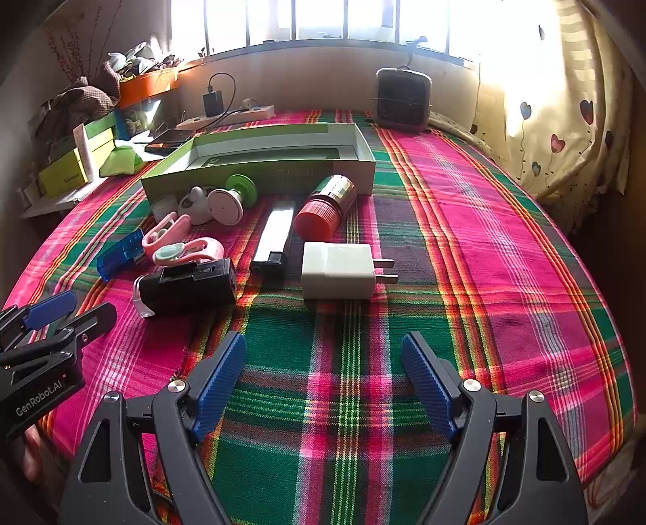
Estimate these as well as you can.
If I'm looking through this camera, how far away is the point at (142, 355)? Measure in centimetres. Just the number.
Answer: 11
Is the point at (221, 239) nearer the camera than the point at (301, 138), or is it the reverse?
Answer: point at (221, 239)
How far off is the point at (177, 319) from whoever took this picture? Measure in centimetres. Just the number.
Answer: 13
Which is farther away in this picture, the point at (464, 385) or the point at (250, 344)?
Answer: point at (250, 344)
